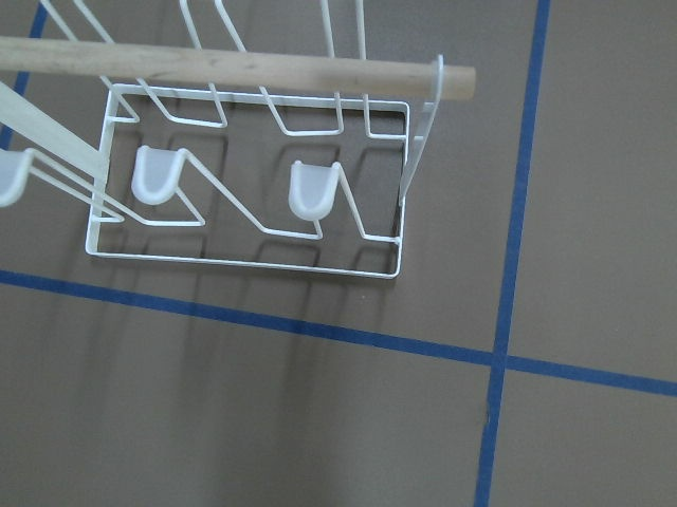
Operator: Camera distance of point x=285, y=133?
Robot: 0.375 m.
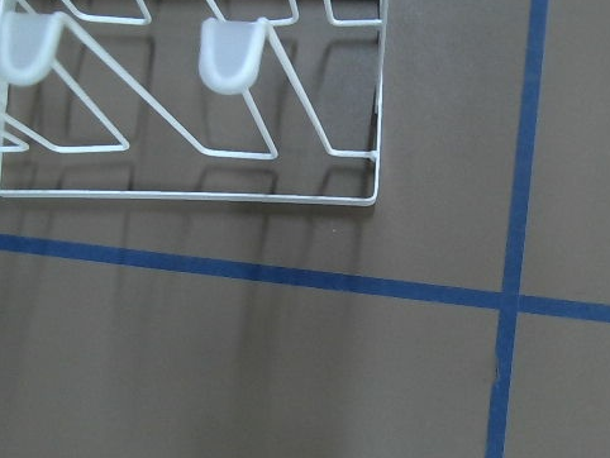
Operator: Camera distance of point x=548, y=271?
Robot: 0.323 m.
